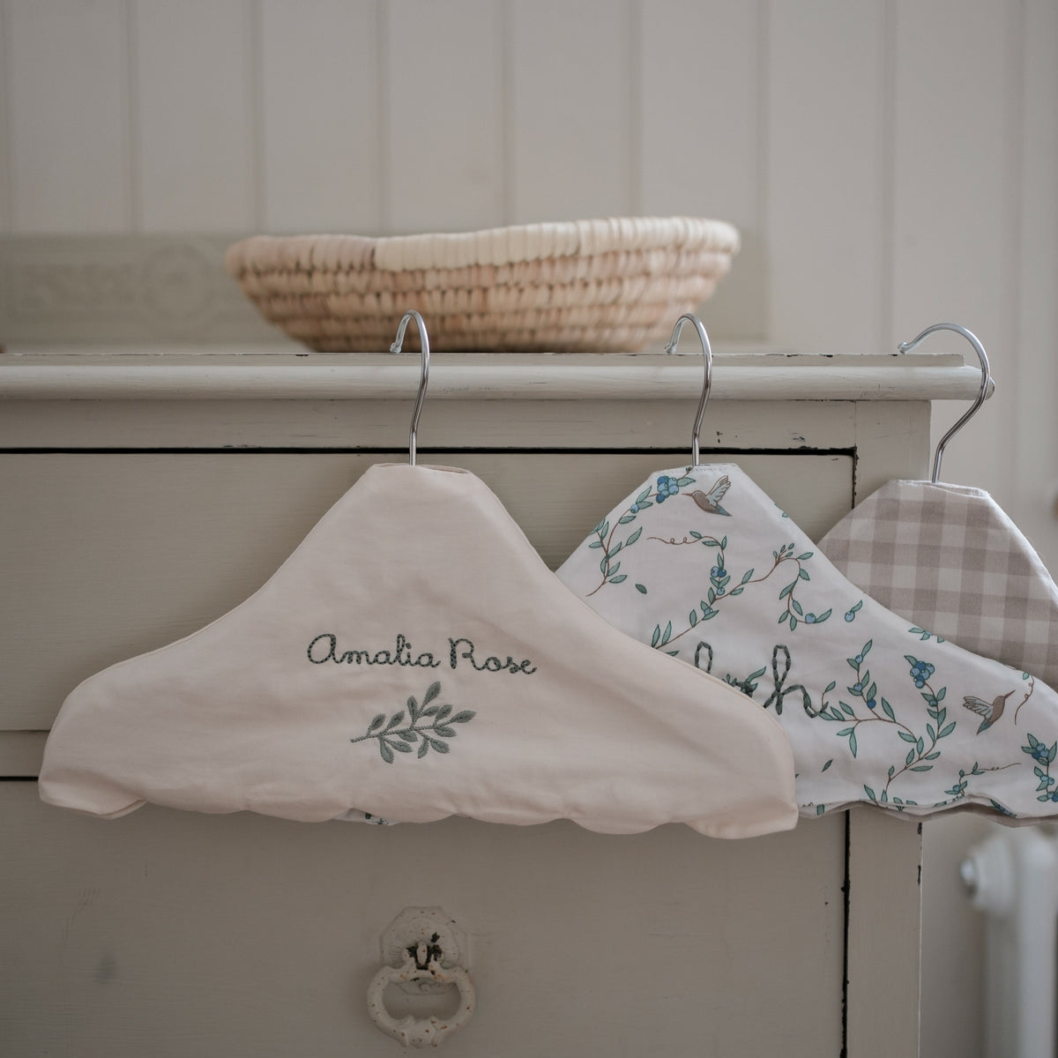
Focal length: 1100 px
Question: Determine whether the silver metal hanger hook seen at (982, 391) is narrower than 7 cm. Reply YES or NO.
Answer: YES.

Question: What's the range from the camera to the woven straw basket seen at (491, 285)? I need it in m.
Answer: ~0.515 m.

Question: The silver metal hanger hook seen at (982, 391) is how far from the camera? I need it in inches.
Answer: ~18.6 in.

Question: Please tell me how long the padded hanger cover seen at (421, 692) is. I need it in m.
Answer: ~0.290 m.

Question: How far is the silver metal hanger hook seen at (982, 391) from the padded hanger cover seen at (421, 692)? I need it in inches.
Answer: ~10.7 in.

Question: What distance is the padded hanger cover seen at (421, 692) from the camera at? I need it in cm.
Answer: ~46.2 cm.

